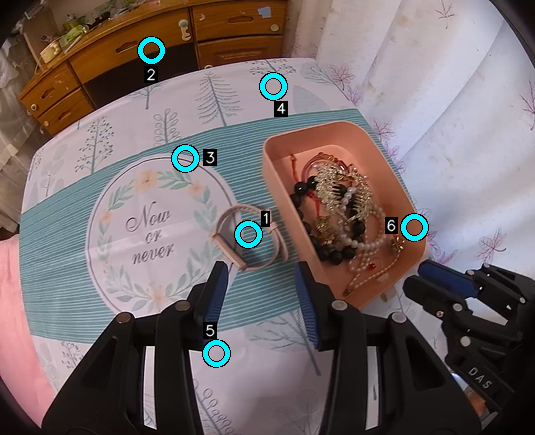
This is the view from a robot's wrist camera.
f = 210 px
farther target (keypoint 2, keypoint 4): Keypoint 2
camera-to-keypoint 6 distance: 0.18 metres
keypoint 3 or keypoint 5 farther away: Keypoint 3
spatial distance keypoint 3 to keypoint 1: 0.12 metres
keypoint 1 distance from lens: 0.21 metres
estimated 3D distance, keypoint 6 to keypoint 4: 0.29 metres
